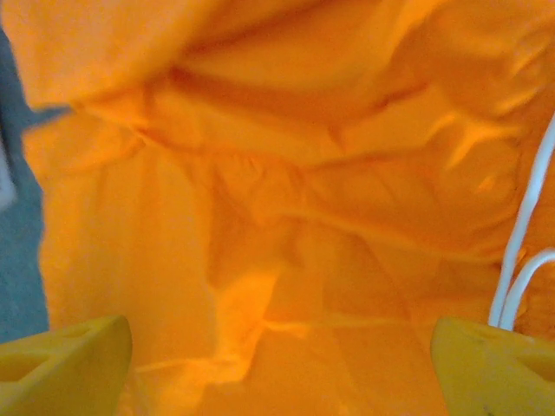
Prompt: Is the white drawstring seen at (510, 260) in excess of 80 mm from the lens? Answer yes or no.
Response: yes

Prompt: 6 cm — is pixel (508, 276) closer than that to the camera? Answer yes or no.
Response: no

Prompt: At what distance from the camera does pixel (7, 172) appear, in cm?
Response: Roughly 40.5 cm from the viewpoint.

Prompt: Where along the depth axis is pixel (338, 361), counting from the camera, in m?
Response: 0.211 m or so.

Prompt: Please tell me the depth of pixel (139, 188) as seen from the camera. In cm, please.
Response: Close to 28.0 cm.

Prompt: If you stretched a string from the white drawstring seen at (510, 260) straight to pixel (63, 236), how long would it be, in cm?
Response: Roughly 38.7 cm in a straight line.

